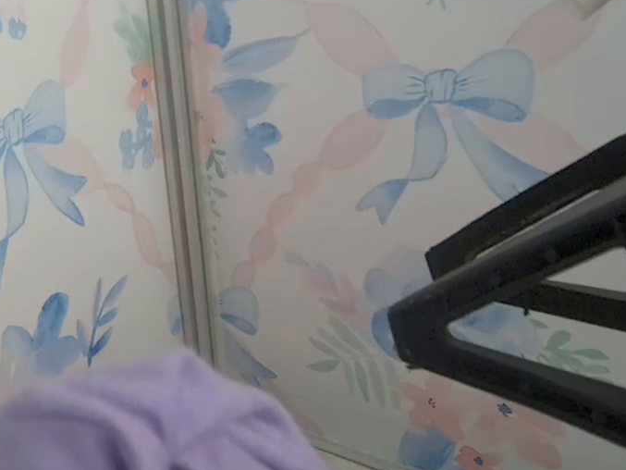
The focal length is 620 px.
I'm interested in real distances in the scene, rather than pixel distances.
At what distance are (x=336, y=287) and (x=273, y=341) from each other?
12.0 centimetres

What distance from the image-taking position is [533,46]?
61.7cm

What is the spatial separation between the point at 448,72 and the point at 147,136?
32.0 cm

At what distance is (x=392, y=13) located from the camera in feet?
2.097

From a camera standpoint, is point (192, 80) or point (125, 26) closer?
point (125, 26)

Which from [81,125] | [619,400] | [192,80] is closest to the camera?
[619,400]

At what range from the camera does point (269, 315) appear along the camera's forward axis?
2.711ft

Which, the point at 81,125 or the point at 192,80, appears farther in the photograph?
the point at 192,80

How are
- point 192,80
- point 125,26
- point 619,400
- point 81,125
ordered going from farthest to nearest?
point 192,80, point 125,26, point 81,125, point 619,400

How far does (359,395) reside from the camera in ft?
2.700

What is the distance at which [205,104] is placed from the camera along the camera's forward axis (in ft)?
2.440

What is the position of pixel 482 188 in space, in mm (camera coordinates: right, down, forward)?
(147, -47, 681)

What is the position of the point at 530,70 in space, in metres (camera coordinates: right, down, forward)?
(0.177, -0.139, 0.627)

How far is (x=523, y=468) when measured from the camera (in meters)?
0.781

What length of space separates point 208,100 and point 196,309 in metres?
0.259

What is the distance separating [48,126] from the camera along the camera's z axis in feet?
1.838

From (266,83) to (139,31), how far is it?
15.6 centimetres

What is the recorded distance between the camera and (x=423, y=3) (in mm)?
627

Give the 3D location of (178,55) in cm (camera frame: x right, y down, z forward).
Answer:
(-15.2, -19.5, 71.1)

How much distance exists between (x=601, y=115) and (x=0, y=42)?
1.692 feet

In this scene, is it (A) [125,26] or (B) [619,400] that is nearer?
(B) [619,400]

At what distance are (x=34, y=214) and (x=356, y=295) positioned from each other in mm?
376

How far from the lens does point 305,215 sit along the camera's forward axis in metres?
0.756
